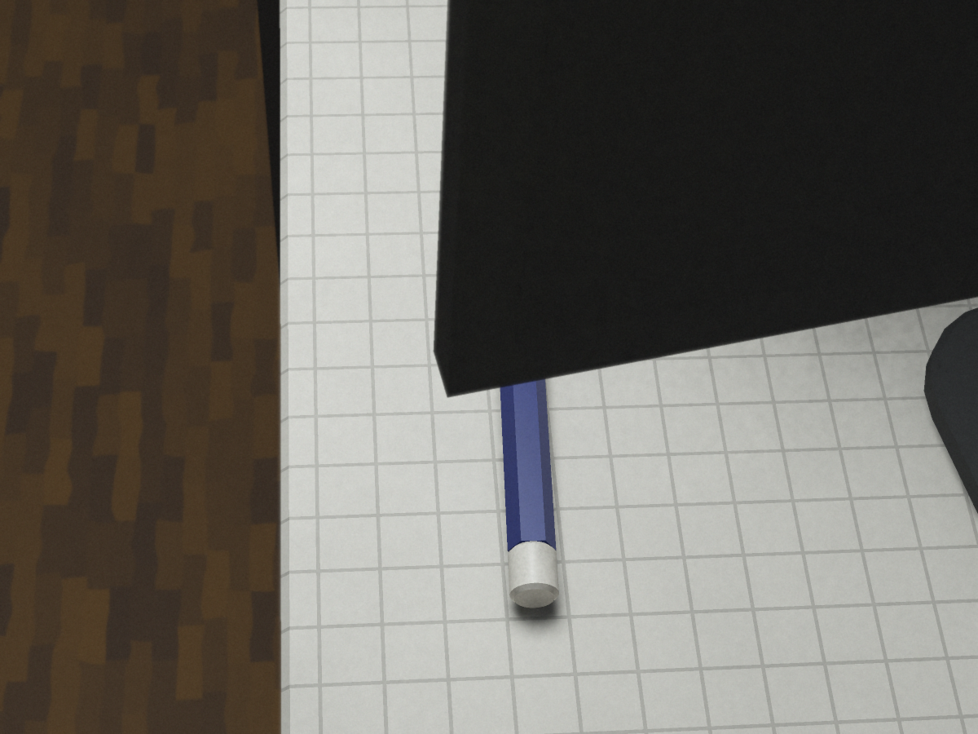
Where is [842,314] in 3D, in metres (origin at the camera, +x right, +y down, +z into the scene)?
(0.050, -0.007, 0.248)

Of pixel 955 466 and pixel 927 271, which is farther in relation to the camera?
pixel 955 466

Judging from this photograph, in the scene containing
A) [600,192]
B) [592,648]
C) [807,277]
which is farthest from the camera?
[592,648]

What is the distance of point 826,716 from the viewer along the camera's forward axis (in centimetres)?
37.7

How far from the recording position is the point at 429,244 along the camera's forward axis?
1.464ft

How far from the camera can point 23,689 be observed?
136.6cm

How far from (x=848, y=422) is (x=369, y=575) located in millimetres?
122

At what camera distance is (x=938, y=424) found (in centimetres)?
41.7

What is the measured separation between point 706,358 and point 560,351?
198 millimetres

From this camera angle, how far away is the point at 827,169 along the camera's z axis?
0.715 feet

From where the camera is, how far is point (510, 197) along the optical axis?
20.7 centimetres

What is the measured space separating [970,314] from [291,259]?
17.0 cm

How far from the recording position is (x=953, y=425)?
0.411 meters

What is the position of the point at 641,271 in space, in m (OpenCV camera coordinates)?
(0.020, -0.012, 0.226)

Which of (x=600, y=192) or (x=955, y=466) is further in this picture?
(x=955, y=466)

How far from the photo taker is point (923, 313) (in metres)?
0.441

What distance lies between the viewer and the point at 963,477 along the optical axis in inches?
16.12

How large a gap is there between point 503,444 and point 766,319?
167 millimetres

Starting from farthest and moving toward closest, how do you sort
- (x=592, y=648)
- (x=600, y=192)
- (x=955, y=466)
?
(x=955, y=466) > (x=592, y=648) > (x=600, y=192)

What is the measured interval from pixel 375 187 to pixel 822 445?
0.134 m

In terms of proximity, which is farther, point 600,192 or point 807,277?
point 807,277

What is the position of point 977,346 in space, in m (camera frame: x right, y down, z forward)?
(0.119, -0.005, 0.424)
